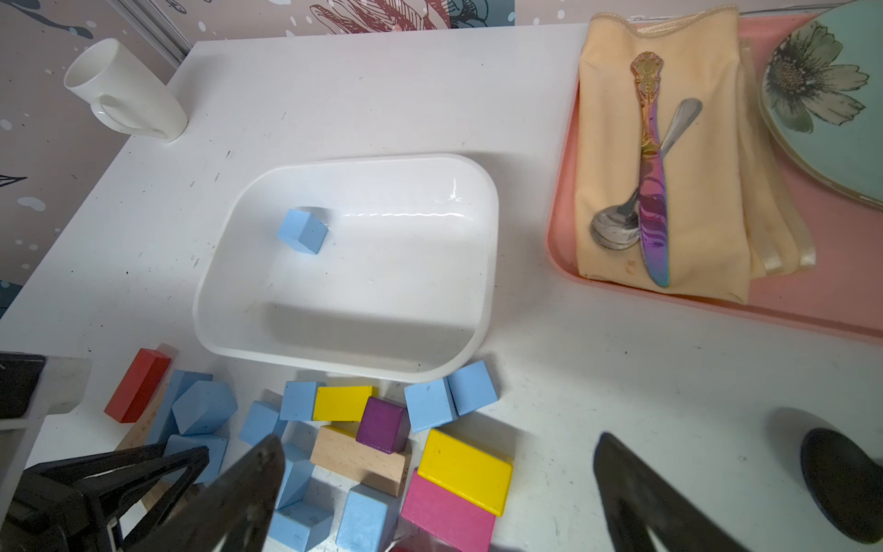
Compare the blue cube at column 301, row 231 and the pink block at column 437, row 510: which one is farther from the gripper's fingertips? blue cube
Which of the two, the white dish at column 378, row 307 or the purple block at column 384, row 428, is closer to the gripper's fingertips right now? purple block
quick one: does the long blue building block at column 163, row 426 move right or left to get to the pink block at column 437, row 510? right
